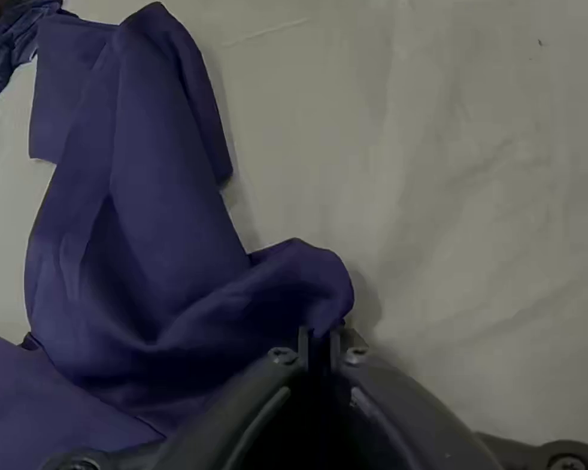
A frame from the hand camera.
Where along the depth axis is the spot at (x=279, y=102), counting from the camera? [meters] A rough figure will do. 0.15 m
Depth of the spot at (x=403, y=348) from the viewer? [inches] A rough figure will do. 4 in
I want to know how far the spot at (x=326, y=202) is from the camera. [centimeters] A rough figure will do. 12 cm
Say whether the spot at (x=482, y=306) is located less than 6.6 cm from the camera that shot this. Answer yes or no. no
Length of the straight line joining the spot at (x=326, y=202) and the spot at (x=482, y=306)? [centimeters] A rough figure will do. 7 cm
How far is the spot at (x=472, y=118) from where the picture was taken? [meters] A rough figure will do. 0.12 m
